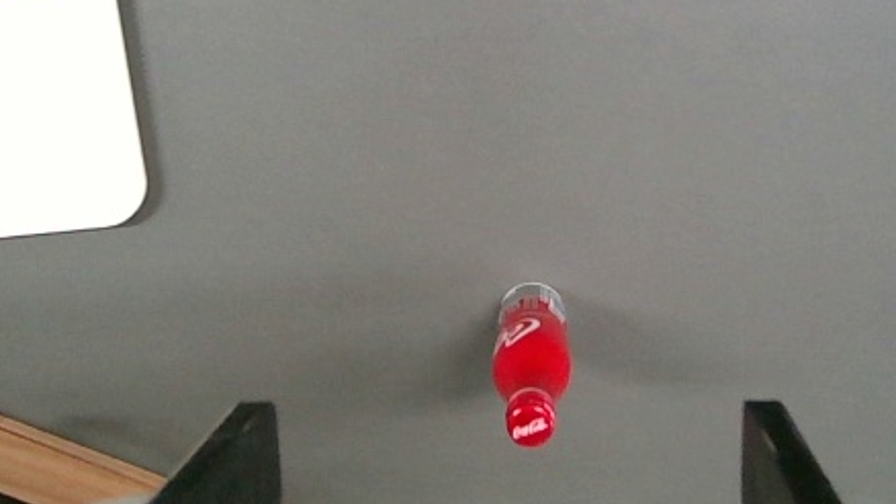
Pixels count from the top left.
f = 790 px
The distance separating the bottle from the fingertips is 35.5 cm.
